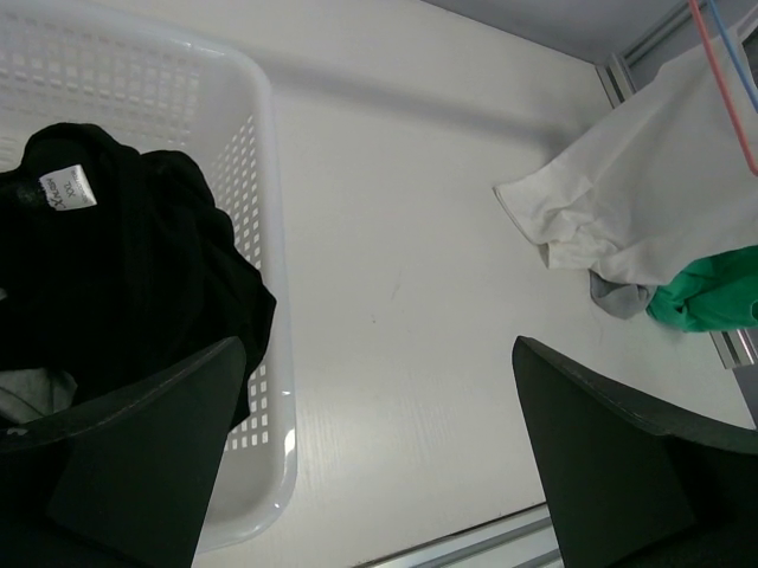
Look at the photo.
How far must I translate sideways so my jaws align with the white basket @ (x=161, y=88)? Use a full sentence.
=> The lateral shift required before the jaws line up with the white basket is 174 mm to the left.
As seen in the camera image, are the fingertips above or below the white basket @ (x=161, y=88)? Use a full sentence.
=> In the camera image, the fingertips are below the white basket @ (x=161, y=88).
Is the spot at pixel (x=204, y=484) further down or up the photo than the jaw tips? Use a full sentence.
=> In the photo, the spot at pixel (x=204, y=484) appears further down.
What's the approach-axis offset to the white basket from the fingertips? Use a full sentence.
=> The gripper's remaining advance to be level with the white basket is 275 mm.
